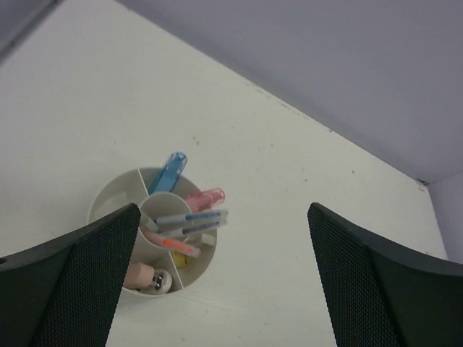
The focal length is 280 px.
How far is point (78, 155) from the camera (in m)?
0.397
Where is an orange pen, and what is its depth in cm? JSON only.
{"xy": [170, 243], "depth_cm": 28.5}
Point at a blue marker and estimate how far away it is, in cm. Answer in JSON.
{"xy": [168, 171], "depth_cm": 34.3}
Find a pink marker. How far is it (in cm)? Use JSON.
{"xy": [204, 197], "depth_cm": 35.4}
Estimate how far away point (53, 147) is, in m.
0.384
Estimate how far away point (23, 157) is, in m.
0.360
